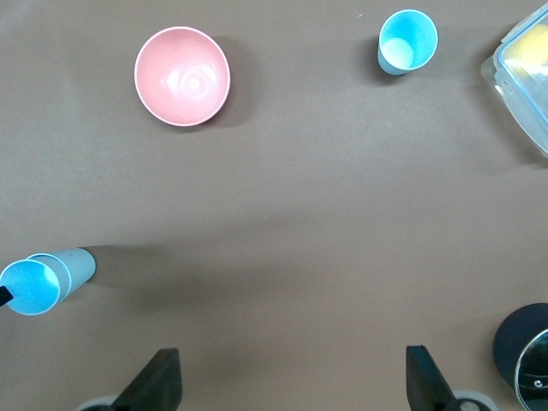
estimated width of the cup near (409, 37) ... 0.082m
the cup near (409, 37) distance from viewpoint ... 0.558m
